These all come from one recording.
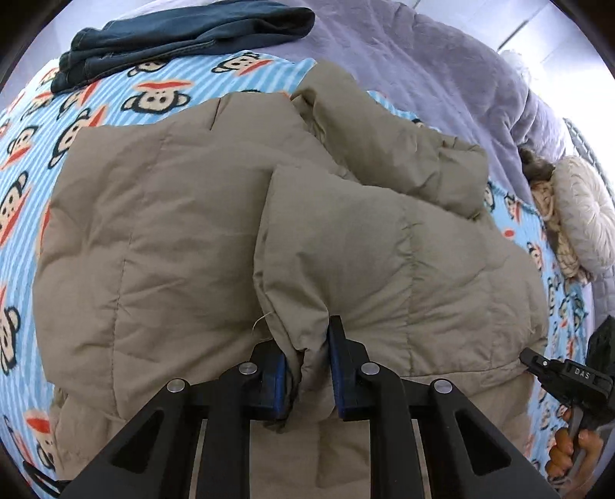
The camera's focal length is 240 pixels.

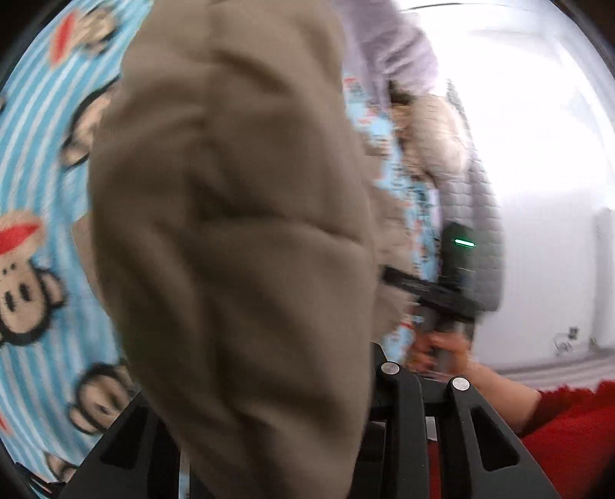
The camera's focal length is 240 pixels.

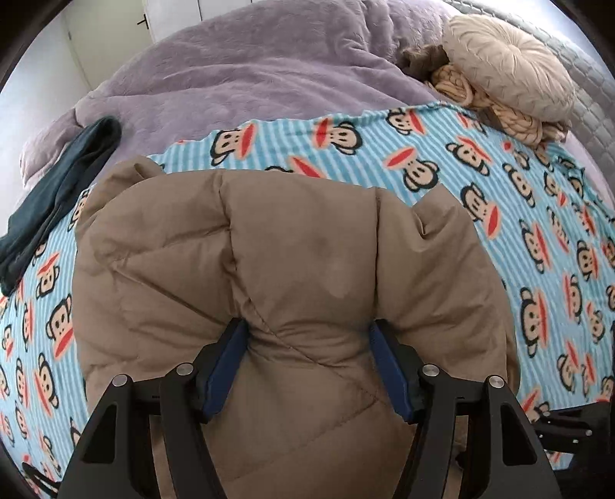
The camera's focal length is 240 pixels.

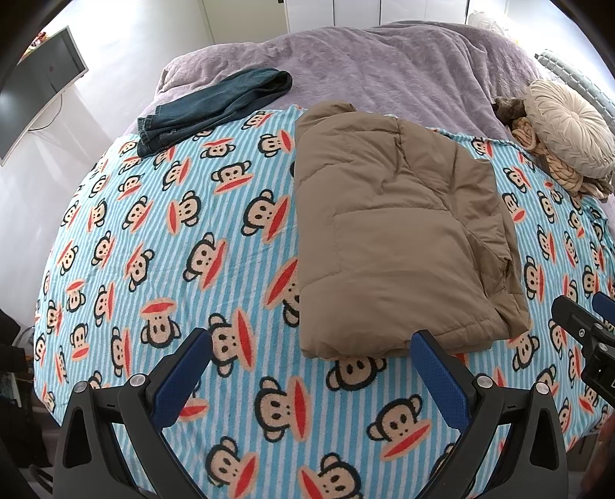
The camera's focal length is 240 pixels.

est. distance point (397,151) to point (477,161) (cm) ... 10.8
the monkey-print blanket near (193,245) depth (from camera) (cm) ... 34.0
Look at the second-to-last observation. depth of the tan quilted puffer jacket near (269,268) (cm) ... 10.6
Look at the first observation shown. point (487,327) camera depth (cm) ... 15.0
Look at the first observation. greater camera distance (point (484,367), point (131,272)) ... point (484,367)
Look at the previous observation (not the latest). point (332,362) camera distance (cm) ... 10.5
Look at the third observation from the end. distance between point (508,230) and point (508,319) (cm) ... 60.9
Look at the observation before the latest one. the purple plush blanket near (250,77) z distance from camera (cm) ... 37.6
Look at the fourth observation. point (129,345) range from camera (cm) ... 27.4
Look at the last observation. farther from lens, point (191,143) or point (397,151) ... point (191,143)
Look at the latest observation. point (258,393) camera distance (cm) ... 24.8
